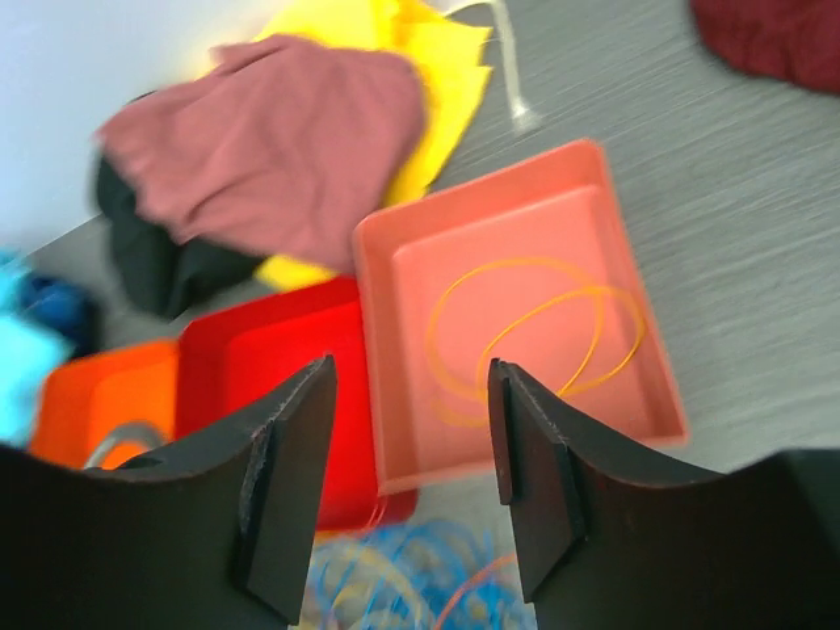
Input: Forward distance along the gripper's pointing direction, fingertips to the salmon tray @ (512, 223), in millimeters?
Output: About 229 millimeters along the axis.
Input: Exercise: find the lateral displacement from the fingertips to the salmon tray @ (512, 223). I need it in millimeters.
Output: That's 72 millimeters right.
